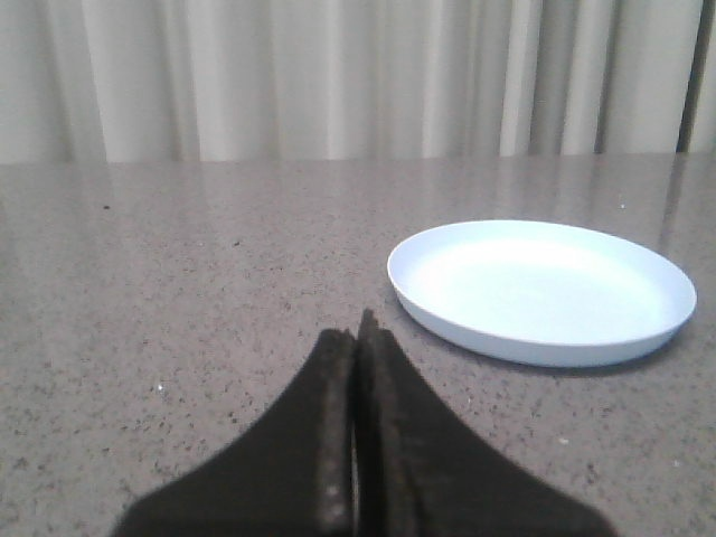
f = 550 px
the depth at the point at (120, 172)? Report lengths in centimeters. 69.7
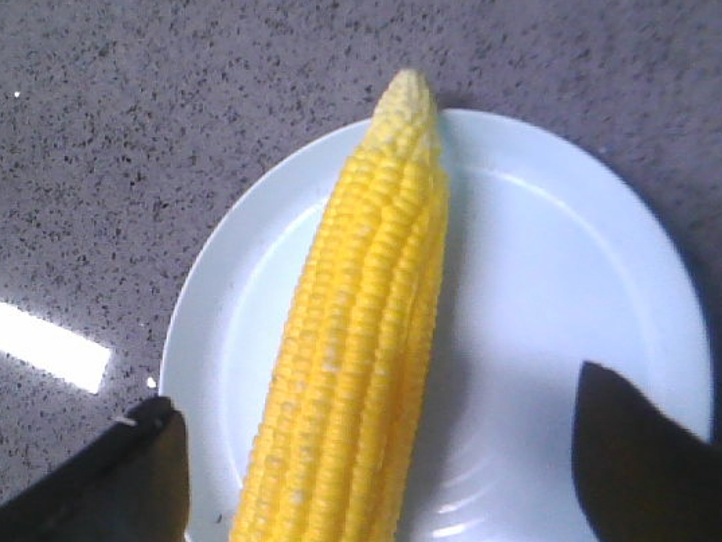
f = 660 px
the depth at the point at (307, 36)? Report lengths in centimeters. 28.1
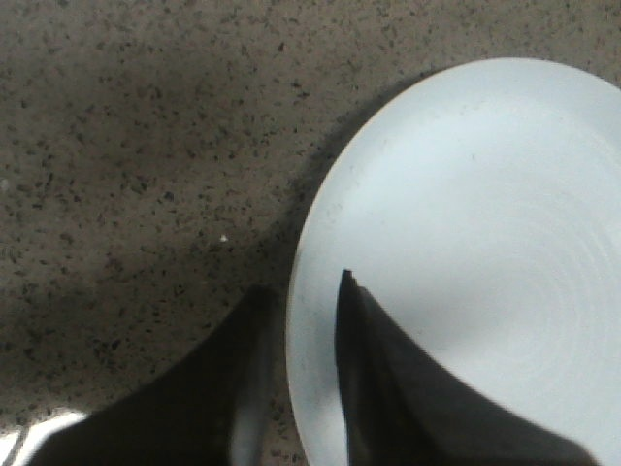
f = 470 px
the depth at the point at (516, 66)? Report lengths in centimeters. 16.9
